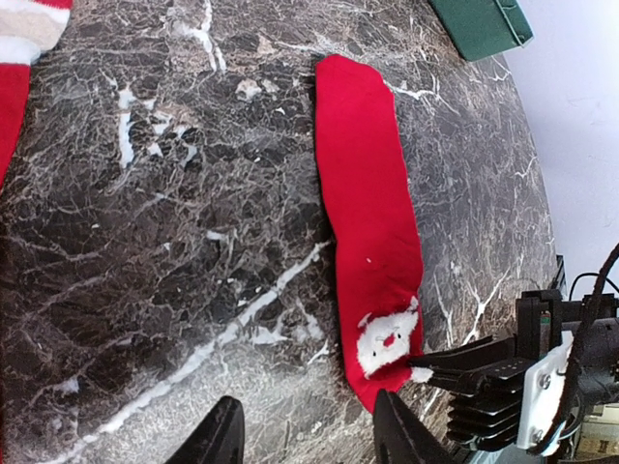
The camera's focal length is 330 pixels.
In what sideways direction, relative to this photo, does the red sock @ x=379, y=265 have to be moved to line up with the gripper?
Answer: left
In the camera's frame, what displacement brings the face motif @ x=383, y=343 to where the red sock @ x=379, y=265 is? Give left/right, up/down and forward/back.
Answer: left: 0 cm, up: 5 cm, forward: 0 cm
